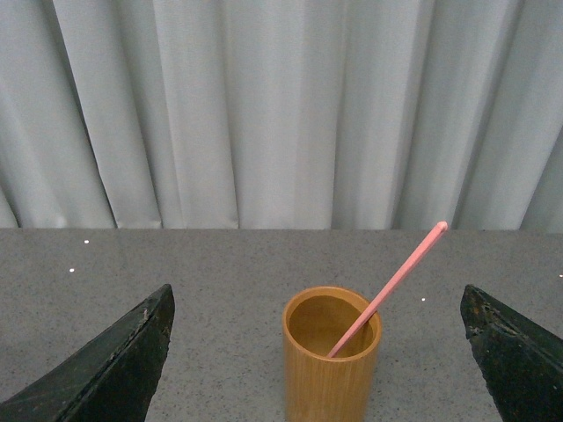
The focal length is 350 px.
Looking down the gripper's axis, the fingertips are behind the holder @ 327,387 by 4 in.
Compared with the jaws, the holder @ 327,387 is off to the right.
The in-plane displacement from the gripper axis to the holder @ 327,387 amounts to 1 in right and 7 in down.
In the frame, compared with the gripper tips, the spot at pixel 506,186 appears higher.
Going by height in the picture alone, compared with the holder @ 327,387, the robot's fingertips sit higher.
